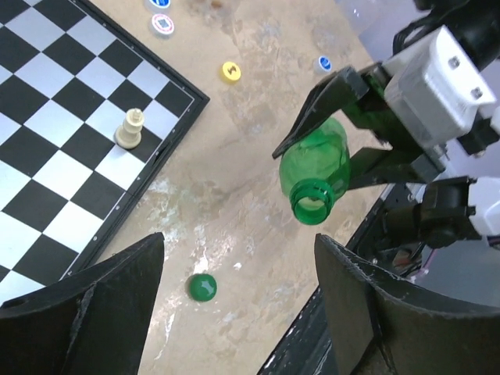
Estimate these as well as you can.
Input: To switch this shot from landscape to portrait, suppose you rotate it a quarter turn to the right, clockwise. Would the green bottle at <315, 167> then sit below or above the yellow cap at <230, 70>?
(1) above
(2) below
Output: (2) below
Input: Sorting objects by depth in ascending order, with depth measured from the camera, which comes first, the green bottle at <315, 167> or the yellow cap at <230, 70>?
(1) the green bottle
(2) the yellow cap
Output: (1) the green bottle
Input: With one ping from a sonar on the camera, would it pick up the echo off the green bottle at <315, 167> before the one off the yellow cap at <230, 70>?
(1) yes
(2) no
Output: (1) yes
Input: To blur out the part of the chessboard at <75, 70> for privacy, which half of the image should I blur, left or right?
(1) left
(2) right
Output: (1) left
Input: Does moving the yellow cap at <230, 70> a short way to the left in the image take it farther from the green bottle at <315, 167>?
(1) no
(2) yes
Output: (2) yes
Input: Would someone who claims the chessboard at <75, 70> lies right of the image centre be mistaken?
(1) yes
(2) no
Output: (1) yes
